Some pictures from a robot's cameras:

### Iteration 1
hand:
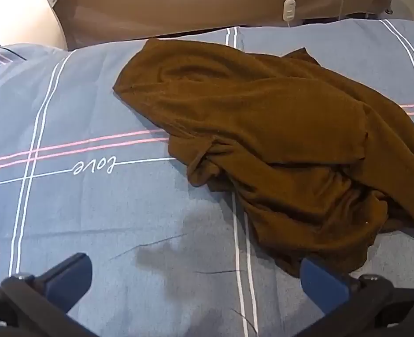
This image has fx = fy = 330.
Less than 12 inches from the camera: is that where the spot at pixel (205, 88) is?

no


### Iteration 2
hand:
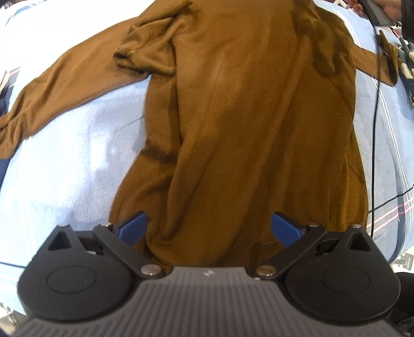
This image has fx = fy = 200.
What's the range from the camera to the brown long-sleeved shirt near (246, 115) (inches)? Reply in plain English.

The camera is 8.3 inches from the brown long-sleeved shirt near (246, 115).

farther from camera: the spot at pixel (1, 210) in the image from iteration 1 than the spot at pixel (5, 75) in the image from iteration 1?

no

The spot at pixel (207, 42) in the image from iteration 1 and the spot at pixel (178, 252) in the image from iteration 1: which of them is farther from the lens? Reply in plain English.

The spot at pixel (207, 42) in the image from iteration 1, it's more distant.

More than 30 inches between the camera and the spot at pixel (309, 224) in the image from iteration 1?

no

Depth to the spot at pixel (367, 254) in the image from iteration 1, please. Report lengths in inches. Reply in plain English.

The camera is 12.9 inches from the spot at pixel (367, 254) in the image from iteration 1.

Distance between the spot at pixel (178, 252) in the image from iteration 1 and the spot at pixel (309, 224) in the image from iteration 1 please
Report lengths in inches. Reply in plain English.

Estimated: 5.9 inches.

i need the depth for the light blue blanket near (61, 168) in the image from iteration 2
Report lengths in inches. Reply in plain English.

The depth is 7.9 inches.

